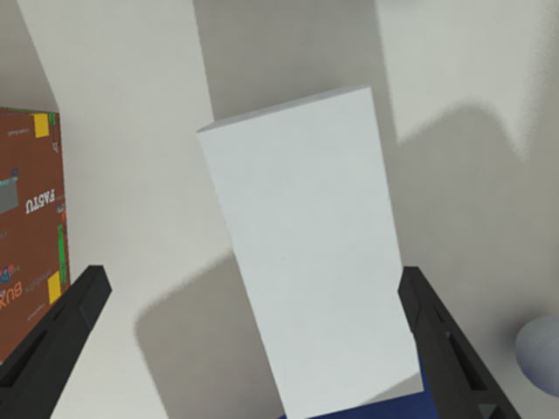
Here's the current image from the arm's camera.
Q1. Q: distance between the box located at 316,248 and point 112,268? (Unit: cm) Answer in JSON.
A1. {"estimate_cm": 12.0}

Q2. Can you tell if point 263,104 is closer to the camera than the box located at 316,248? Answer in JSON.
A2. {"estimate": false}

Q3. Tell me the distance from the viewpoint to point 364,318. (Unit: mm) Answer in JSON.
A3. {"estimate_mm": 157}

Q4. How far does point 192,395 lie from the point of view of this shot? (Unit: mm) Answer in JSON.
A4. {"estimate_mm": 229}

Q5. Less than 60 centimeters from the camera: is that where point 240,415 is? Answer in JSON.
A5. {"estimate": true}

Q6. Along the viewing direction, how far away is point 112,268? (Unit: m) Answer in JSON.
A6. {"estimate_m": 0.202}

